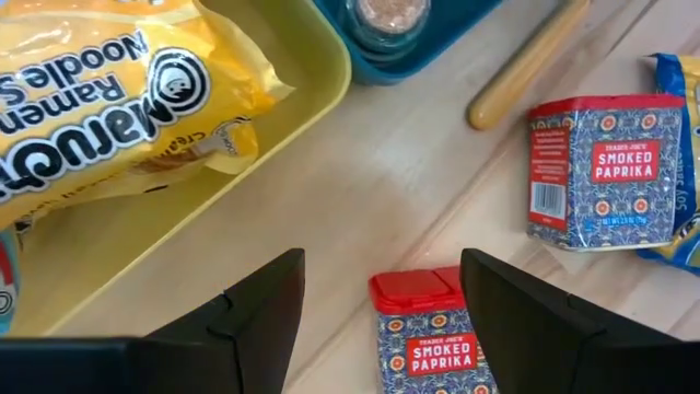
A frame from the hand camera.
> camera to the yellow ramen pack at pixel (111,99) distance pls
(Unit: centimeters) Answer in a sentence.
I'd estimate 11.8 centimeters.
> At what distance from the camera does the red-lidded paprika tin at pixel (427,329) appear? (Unit: centimeters) Answer in a sentence.
Its depth is about 18.3 centimeters.
> So how far away from us is pixel (469,361) in this picture? (Unit: centimeters) Tell me briefly.
18.8 centimeters, roughly.
> I need to know if pixel (377,187) is closer than 46 centimeters to the camera.
Yes.
> whats closer to the camera pixel (486,338) or pixel (567,174)
Answer in a sentence.
The closer one is pixel (486,338).
> camera to pixel (627,153) distance pls
(Unit: centimeters) Tell me briefly.
Roughly 18.5 centimeters from the viewpoint.
> Please tell me the depth of pixel (558,104) as seen from the camera. (Unit: centimeters) Tell me briefly.
19.0 centimeters.
> From the camera, how far is pixel (170,308)? (Unit: centimeters) Answer in a sentence.
I'd say 20.9 centimeters.
